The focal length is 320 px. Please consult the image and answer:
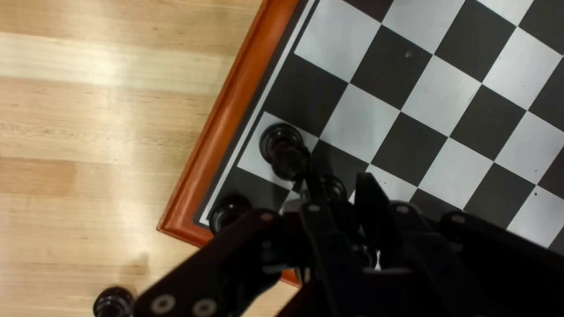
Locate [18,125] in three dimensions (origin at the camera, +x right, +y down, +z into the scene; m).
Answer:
(-0.171, -0.022, 0.209)

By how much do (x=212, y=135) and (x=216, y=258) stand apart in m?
0.12

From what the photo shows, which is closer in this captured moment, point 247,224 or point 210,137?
point 247,224

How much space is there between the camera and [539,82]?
0.705 feet

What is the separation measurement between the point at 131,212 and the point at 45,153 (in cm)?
6.7

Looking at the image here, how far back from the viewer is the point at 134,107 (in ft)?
0.69

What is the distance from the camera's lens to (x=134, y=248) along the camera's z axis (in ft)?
0.77

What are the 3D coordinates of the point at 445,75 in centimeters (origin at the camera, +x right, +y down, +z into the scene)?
(10.6, -5.4, 20.9)

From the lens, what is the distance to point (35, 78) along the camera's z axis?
203 millimetres

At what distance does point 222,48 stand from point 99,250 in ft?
0.55

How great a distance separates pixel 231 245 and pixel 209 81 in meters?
0.14

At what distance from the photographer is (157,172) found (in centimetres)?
22.3

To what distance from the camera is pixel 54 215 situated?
0.23 metres

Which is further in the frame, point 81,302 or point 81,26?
point 81,302

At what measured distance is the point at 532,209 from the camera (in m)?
0.24

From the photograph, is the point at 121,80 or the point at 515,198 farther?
the point at 515,198

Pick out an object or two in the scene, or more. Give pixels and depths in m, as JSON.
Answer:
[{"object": "counter", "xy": [88, 132], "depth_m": 0.213}, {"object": "board", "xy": [240, 92], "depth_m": 0.202}]

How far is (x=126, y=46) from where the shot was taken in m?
0.20
